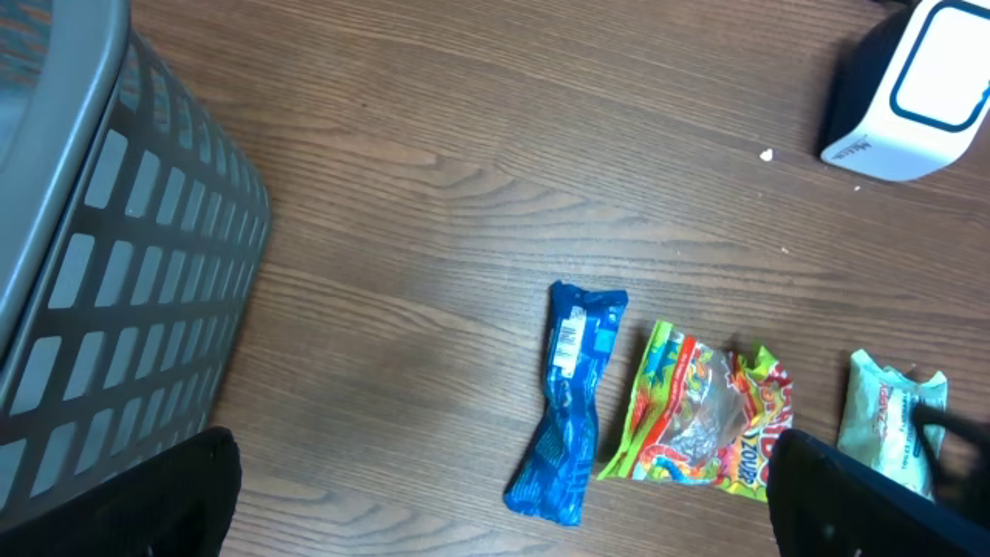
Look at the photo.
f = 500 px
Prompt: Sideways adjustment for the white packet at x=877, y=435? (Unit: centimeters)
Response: right 30

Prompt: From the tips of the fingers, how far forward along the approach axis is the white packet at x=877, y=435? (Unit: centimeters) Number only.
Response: 23

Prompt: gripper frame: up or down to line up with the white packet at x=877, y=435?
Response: down

